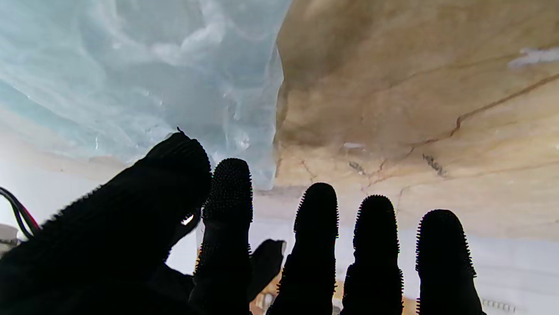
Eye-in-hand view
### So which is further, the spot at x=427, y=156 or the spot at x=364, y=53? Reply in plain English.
Of the two, the spot at x=427, y=156 and the spot at x=364, y=53, the farther is the spot at x=427, y=156.

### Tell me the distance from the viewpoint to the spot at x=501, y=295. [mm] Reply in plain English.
The photo places the spot at x=501, y=295 at a depth of 419 millimeters.

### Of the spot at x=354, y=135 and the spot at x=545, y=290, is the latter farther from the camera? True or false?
True

